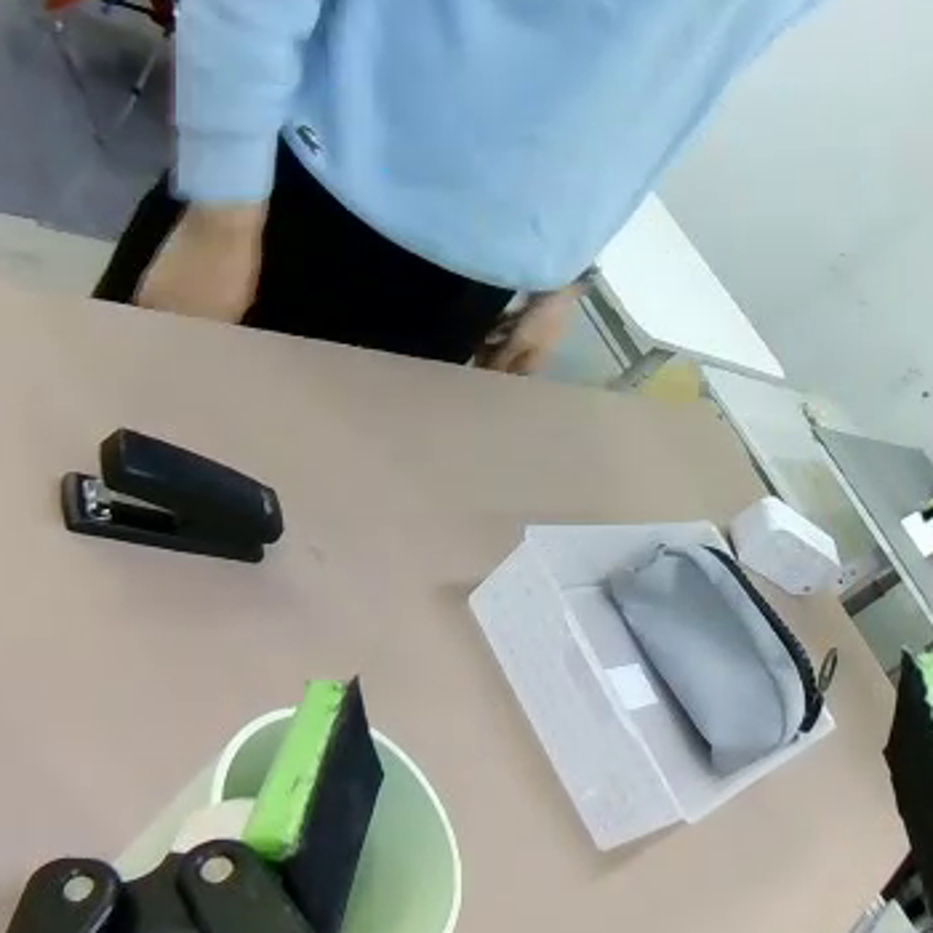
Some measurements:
length of the grey zip pouch = 19 centimetres
measured depth of the grey zip pouch = 74 centimetres
width of the grey zip pouch = 10 centimetres
sensor-to-pale green cup distance = 29 centimetres
